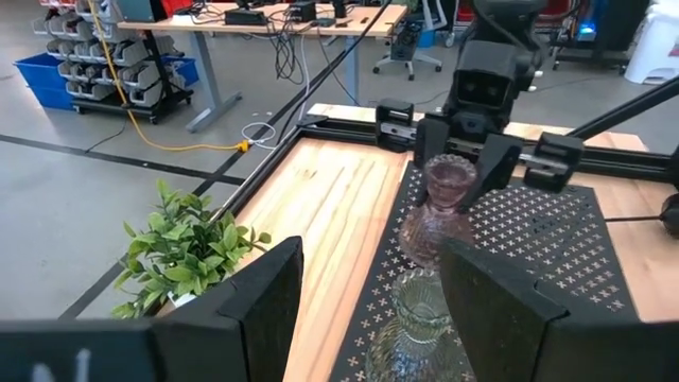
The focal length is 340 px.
Does the camera see the spot at (54, 93) at a greater distance than the spot at (163, 137)? (Y/N) Y
Does the camera see the spot at (336, 298) at a greater distance than the spot at (349, 341)? (Y/N) Y
Does the camera see the spot at (227, 219) at a greater distance than the spot at (539, 150)? (Y/N) Y
How much is the distance from the spot at (163, 137) to the spot at (227, 219)? (in cm) Roughly 279.3 cm
What's the camera's distance to the spot at (3, 293)? (in cm) Roughly 163.2 cm
Straight-line distance, the spot at (54, 93) to the spot at (539, 150)? (in cm) Roughly 428.4 cm
